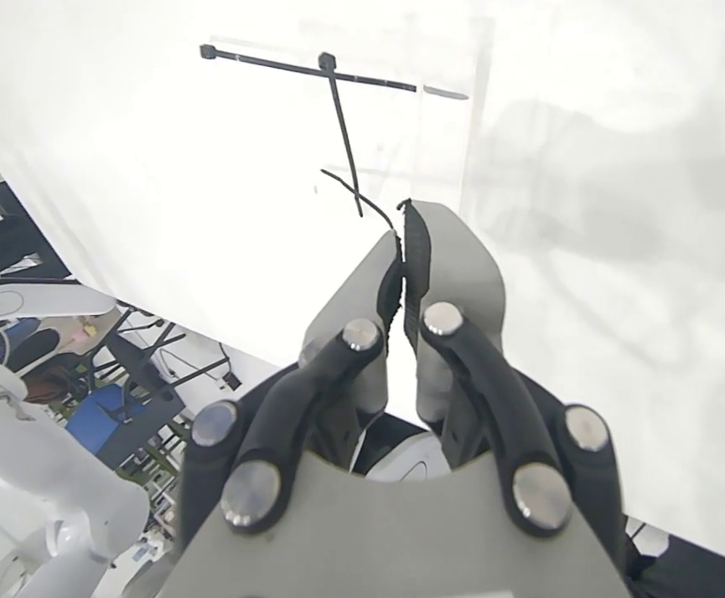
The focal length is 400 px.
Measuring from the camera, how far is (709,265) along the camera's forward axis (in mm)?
116

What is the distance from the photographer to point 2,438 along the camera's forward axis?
1.900ft

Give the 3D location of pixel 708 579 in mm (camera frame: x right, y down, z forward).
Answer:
(536, 424, 587)

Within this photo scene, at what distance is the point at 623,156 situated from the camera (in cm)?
11.1

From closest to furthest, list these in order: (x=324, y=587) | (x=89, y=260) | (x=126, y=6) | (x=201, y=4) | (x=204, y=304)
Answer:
(x=324, y=587) < (x=201, y=4) < (x=126, y=6) < (x=204, y=304) < (x=89, y=260)

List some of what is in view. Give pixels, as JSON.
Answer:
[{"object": "faint clear plate", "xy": [445, 137]}]

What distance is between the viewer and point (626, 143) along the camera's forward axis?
0.108m

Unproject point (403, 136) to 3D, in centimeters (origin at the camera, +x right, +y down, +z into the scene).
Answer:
(2.0, -7.4, 15.8)

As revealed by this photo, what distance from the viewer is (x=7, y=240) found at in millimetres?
2481

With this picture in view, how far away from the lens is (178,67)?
0.223 m

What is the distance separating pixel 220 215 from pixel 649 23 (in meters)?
0.289

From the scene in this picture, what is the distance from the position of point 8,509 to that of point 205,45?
22.883 feet

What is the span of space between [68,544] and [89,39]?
0.779 metres

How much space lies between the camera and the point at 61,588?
27.18 inches

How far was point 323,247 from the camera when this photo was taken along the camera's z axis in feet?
0.809

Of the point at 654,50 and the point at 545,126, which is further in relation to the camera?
the point at 545,126

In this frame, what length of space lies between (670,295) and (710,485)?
11.1cm

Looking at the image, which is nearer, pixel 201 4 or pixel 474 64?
pixel 474 64
